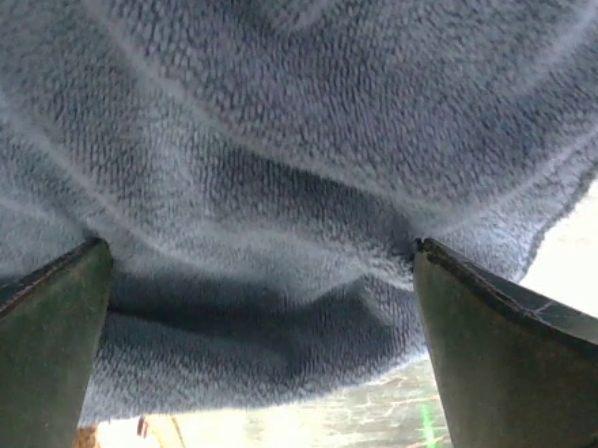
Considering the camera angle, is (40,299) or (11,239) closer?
(40,299)

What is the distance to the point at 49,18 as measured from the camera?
0.085 m

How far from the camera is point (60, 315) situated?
0.113 metres

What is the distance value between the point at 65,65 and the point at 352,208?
0.068 m

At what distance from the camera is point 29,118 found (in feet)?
0.321

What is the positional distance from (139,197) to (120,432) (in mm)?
143

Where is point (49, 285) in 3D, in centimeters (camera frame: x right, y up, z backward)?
(-5.2, -1.3, -10.8)

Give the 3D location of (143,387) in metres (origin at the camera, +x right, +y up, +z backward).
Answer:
(-0.043, -0.045, -0.147)

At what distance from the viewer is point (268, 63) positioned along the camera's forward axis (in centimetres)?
9.0

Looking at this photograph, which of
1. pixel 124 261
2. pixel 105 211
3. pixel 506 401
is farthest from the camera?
pixel 124 261

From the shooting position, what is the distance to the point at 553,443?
0.083 m

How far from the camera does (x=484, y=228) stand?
0.496 ft

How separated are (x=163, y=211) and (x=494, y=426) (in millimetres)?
80

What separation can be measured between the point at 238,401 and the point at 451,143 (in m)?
0.095

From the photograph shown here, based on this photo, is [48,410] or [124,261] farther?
[124,261]

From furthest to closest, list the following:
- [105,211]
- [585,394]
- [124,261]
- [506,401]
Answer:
[124,261] > [105,211] > [506,401] > [585,394]

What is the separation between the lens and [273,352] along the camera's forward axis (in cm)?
16.0

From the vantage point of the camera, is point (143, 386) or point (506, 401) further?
point (143, 386)

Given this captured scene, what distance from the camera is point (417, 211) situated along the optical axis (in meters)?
0.124

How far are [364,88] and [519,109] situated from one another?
1.32 inches

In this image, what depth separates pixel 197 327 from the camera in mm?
159

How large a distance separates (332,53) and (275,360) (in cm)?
9.6

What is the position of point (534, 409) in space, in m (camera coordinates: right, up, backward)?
(0.038, -0.030, -0.089)
